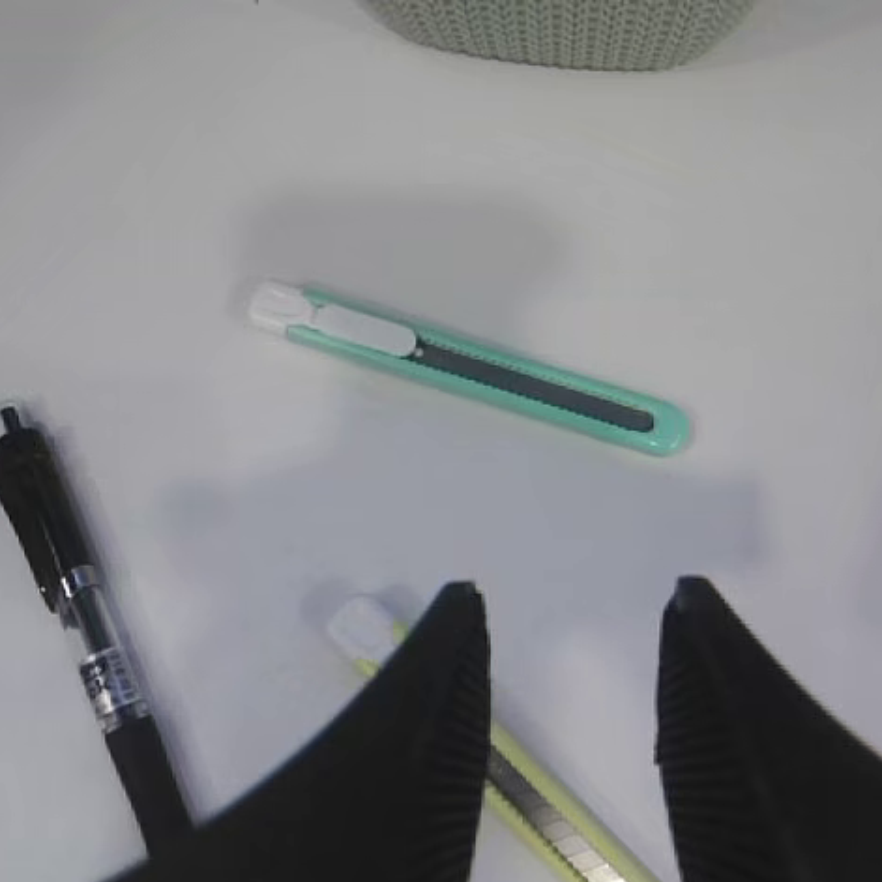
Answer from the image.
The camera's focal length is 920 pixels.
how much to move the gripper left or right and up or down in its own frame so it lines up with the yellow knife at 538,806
left 0.6 centimetres, down 11.0 centimetres
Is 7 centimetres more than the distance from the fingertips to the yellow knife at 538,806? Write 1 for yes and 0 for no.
0
